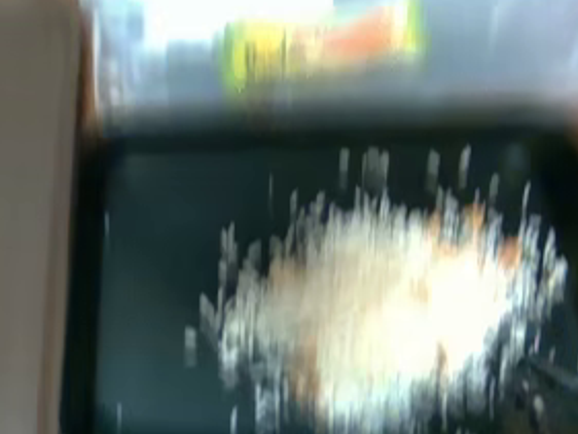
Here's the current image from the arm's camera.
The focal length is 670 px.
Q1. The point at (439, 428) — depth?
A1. roughly 13.7 in

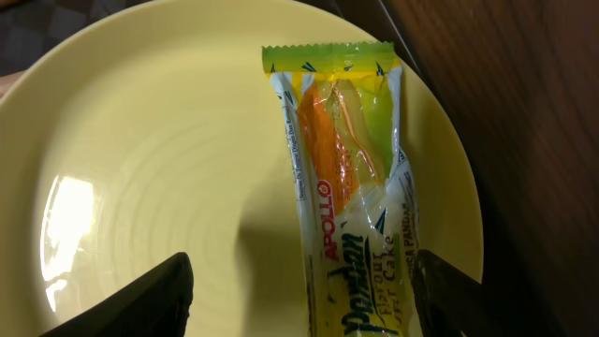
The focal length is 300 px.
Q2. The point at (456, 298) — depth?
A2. roughly 2.8 in

